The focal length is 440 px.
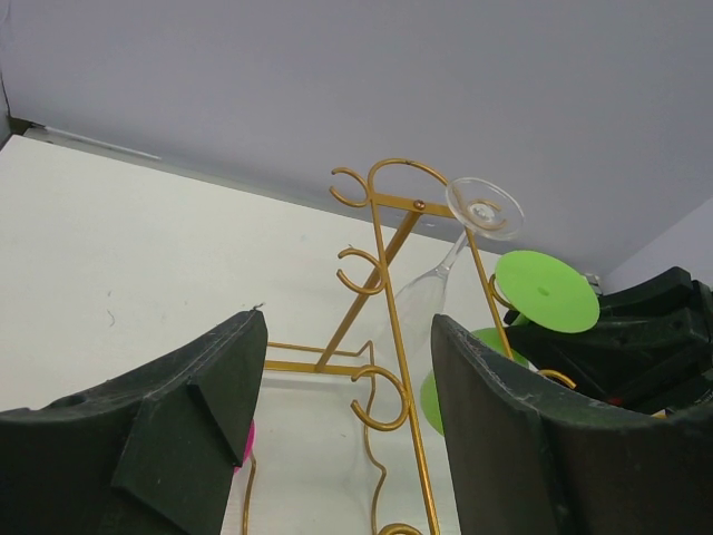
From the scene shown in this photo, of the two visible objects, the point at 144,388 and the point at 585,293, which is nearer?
the point at 144,388

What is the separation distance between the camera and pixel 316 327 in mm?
630

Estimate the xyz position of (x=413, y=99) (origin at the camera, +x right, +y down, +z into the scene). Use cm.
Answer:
(7.9, -26.0, 65.7)

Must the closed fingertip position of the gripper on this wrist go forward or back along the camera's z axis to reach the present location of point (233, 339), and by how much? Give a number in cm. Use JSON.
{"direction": "back", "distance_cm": 3.6}

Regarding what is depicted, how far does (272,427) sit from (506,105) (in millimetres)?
571

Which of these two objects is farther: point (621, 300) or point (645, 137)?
point (645, 137)

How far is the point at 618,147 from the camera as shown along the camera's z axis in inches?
28.87

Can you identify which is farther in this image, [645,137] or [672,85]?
[645,137]

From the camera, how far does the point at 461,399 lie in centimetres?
10.0

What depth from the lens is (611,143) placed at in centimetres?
72.7

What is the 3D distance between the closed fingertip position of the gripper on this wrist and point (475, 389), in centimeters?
6.7

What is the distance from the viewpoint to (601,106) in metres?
0.67

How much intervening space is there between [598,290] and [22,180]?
3.639 feet

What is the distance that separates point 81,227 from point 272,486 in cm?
42.1

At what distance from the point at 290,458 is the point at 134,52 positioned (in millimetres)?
572

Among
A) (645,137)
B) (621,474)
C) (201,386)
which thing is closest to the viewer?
(621,474)

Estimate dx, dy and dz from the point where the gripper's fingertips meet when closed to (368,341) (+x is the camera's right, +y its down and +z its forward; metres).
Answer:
(0.014, 0.085, 0.486)

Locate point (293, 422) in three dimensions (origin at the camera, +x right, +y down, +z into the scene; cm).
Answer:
(-8.3, 18.5, 53.4)

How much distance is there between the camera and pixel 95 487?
0.06 m

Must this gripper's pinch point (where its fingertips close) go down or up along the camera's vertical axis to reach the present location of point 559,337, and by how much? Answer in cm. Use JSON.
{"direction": "down", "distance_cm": 2.9}

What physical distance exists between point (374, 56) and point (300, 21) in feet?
0.36

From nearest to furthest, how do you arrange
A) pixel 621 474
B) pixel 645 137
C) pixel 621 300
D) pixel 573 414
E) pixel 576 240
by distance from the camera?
pixel 621 474
pixel 573 414
pixel 621 300
pixel 645 137
pixel 576 240

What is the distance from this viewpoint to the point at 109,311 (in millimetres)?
531

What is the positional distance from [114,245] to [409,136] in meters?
0.47

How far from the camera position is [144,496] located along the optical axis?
6.8 cm

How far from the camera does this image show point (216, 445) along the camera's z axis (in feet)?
0.33

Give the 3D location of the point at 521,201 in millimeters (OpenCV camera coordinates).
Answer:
(305, -134, 828)
